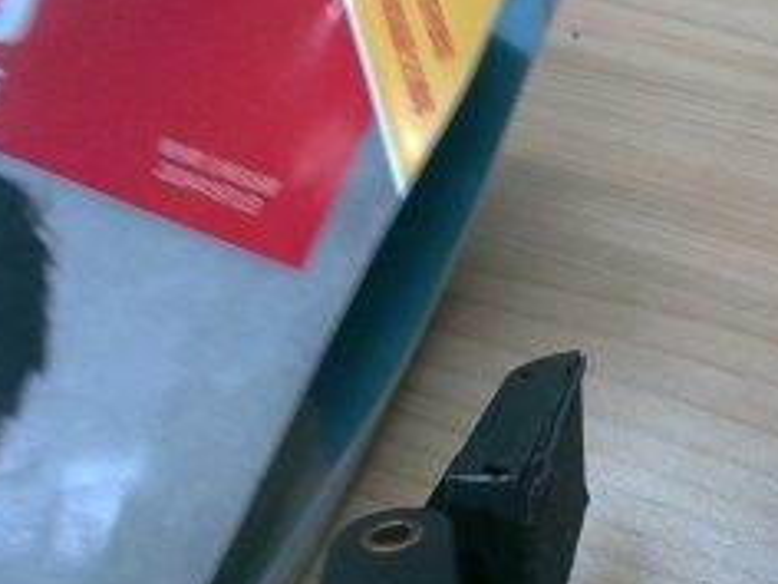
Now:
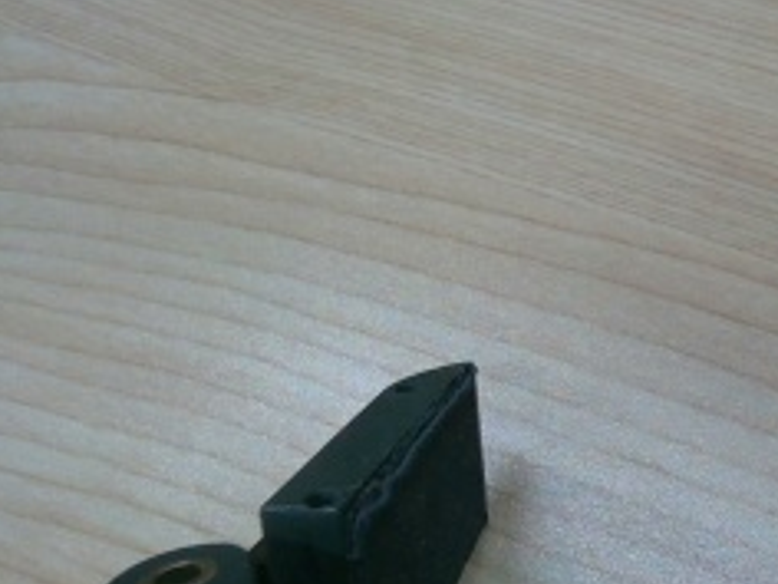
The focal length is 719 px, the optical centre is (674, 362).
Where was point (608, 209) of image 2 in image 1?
[626, 275]
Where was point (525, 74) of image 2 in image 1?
[552, 152]
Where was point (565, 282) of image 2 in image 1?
[589, 342]
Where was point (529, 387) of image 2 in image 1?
hidden
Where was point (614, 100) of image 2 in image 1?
[631, 174]
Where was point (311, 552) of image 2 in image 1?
on the gripper
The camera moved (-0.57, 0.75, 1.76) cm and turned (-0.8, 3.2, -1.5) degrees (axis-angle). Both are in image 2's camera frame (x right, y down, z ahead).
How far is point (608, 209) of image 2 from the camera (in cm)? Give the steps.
Same point in image 1: (626, 275)
Lens distortion: small
Without the rotation = (626, 275) rotated by (0.8, -3.2, 1.5) degrees = (588, 263)
Parallax in y = 263 - 209 = 54 px
Pixels from centre = 263 - 362 = -99 px
Depth = (focal length × move down - pixels from centre × move ahead) / parallax = (719 × 0.75 - (-99) × 1.76) / 54 = (539.25 - (-174.24)) / 54 = 713.49 / 54 = 13.2 cm
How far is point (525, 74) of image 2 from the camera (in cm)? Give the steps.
Same point in image 1: (552, 152)
Lens distortion: small
Without the rotation = (552, 152) rotated by (0.8, -3.2, 1.5) degrees = (515, 135)
Parallax in y = 135 - 74 = 61 px
Pixels from centre = 135 - 362 = -227 px
Depth = (focal length × move down - pixels from centre × move ahead) / parallax = (719 × 0.75 - (-227) × 1.76) / 61 = (539.25 - (-399.52)) / 61 = 938.77 / 61 = 15.4 cm
